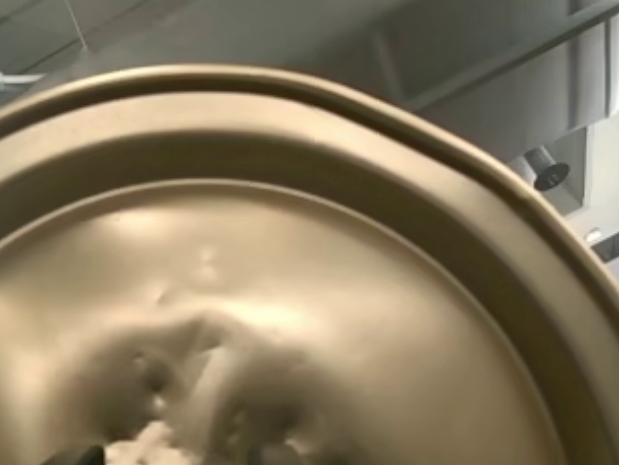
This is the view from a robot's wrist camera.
Operator: the depth at the point at (293, 13)?
(A) 5.5 feet
(B) 11.7 feet
Robot: (A)
Operator: camera to the point at (445, 76) distance pls
(A) 6.3 feet
(B) 28.3 feet
(C) 13.3 feet
Robot: (A)
Operator: Can you tell how far the point at (303, 31) is from the camera?
(A) 9.2 feet
(B) 5.6 feet
Robot: (B)
Operator: distance camera the point at (120, 33)
(A) 10.5 feet
(B) 5.4 feet
Robot: (B)
